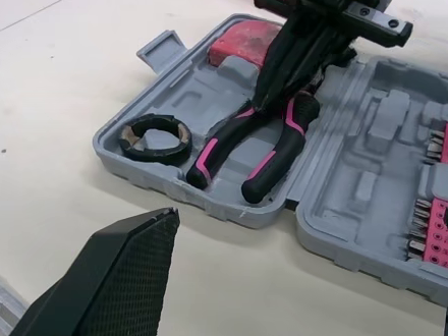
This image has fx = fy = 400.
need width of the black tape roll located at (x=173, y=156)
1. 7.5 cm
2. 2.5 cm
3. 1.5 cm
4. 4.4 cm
4
